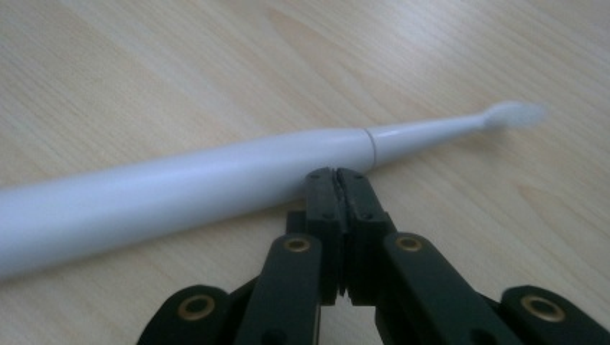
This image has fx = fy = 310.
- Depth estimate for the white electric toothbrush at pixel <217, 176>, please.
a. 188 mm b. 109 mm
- b
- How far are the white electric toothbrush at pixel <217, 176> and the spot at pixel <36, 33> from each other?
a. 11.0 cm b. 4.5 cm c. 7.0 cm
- a
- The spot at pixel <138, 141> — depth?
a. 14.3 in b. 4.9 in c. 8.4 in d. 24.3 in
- b
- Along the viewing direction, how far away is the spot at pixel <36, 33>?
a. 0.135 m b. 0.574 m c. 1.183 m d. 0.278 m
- a
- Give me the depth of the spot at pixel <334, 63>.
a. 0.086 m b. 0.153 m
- b
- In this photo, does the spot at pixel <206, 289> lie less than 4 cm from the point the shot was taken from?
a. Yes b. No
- b
